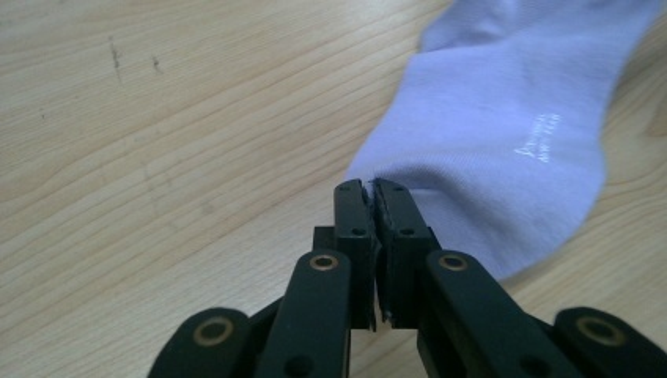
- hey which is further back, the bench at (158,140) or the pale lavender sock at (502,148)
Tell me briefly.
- The bench is the farther one.
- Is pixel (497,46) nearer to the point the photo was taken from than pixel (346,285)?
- Nope
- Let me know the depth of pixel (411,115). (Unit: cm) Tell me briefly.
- Looks like 16.0 cm.
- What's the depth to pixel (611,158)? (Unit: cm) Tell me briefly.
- 14.8 cm.
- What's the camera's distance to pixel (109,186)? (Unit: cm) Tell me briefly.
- Approximately 15.9 cm.
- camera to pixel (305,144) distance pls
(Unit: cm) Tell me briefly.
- About 16.2 cm.
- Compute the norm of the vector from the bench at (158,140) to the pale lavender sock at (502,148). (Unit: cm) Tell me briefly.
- Somewhere around 15.8 cm.
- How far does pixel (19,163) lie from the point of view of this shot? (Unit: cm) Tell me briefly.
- I'd estimate 16.9 cm.
